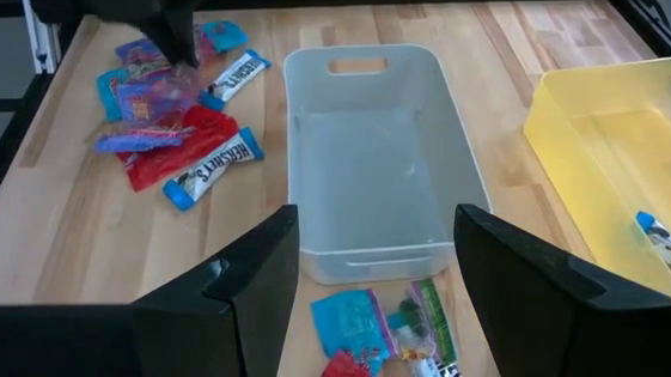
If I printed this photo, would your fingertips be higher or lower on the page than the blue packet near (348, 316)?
In the photo, the fingertips appear higher than the blue packet near (348, 316).
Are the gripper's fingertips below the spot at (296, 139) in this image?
Yes.
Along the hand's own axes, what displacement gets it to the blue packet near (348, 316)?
It's 1.2cm left, 15.2cm down and 12.8cm forward.
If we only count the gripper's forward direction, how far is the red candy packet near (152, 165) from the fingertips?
I'd say 23.3cm.
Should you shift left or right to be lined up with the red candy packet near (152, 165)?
left
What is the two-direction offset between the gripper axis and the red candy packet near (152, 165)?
You'd move 19.2cm left and 7.6cm down.
